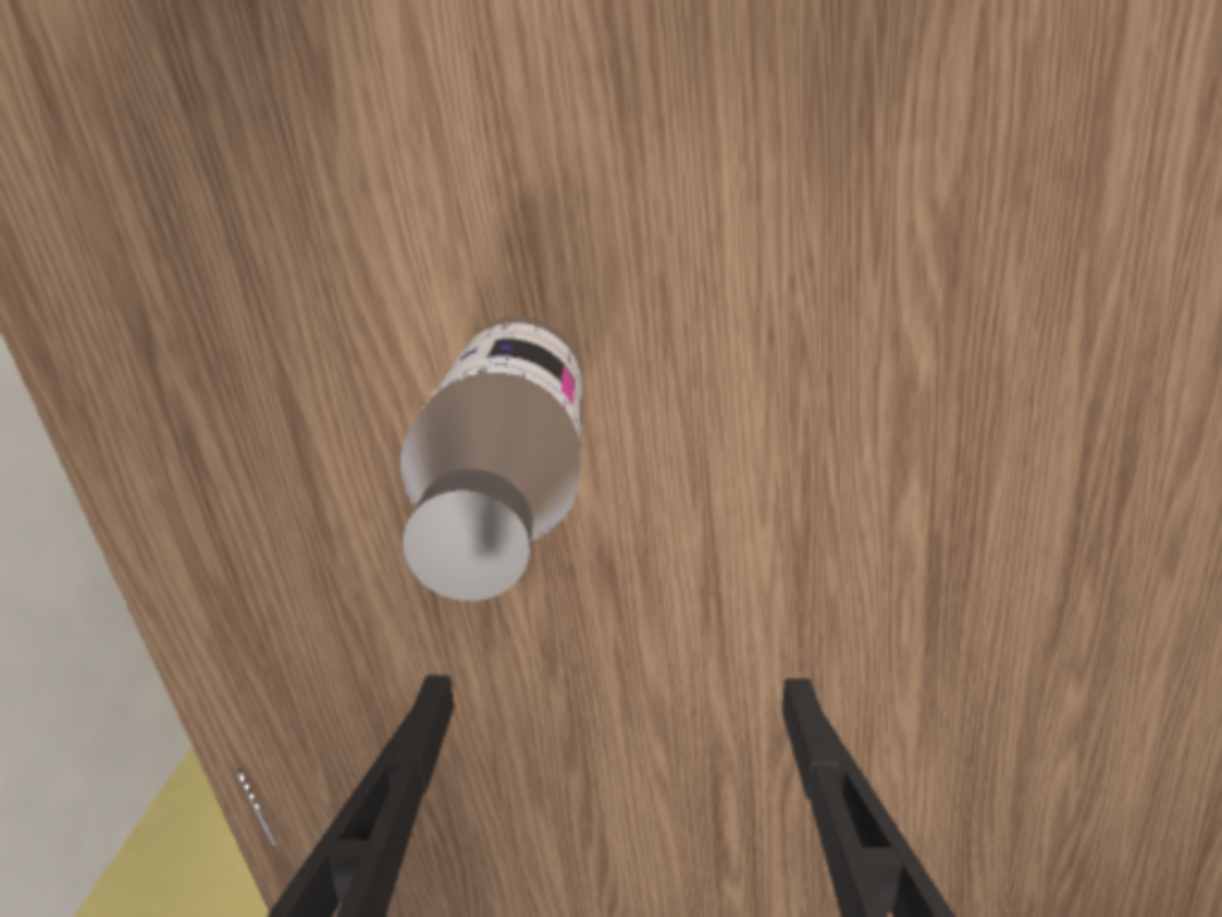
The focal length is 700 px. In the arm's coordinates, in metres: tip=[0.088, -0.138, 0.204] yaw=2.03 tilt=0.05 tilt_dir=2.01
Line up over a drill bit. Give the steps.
Drill bit: pixel (256, 808)
Spot straight below the gripper: (600, 406)
Gap right in the image: about -0.197 m
Gap up in the image: about -0.233 m
Image right, in the arm's axes = (cos(yaw), sin(yaw)) = (cos(2.03), sin(2.03)) = (-0.443, 0.896)
Image up, in the arm's axes = (-sin(yaw), cos(yaw)) = (-0.896, -0.443)
Move = gap right * image right + gap up * image up = -0.197 * (-0.443, 0.896) + (-0.233) * (-0.896, -0.443) = (0.296, -0.073) m
New position = tip + move = (0.088, -0.138) + (0.296, -0.073) = (0.384, -0.211) m
Distance to move = sqrt(0.296^2 + (-0.073)^2) = 0.305 m
Lined up before the move (within 0.02 m)? 0.305 >= 0.02, so no
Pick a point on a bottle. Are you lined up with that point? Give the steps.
Bottle: pixel (492, 459)
Spot straight below the gripper: (600, 406)
Gap right in the image: about -0.029 m
Gap up in the image: about 0.029 m (as if seen from straight overhead; perspective puts the point's pixel below the landing spot)
Image right, in the arm's axes = (cos(yaw), sin(yaw)) = (cos(2.03), sin(2.03)) = (-0.443, 0.896)
Image up, in the arm's axes = (-sin(yaw), cos(yaw)) = (-0.896, -0.443)
Move = gap right * image right + gap up * image up = -0.029 * (-0.443, 0.896) + 0.029 * (-0.896, -0.443) = (-0.013, -0.039) m
New position = tip + move = (0.088, -0.138) + (-0.013, -0.039) = (0.075, -0.177) m
Distance to move = sqrt((-0.013)^2 + (-0.039)^2) = 0.041 m
Lined up (within 0.02 m)? 0.041 >= 0.02, so no
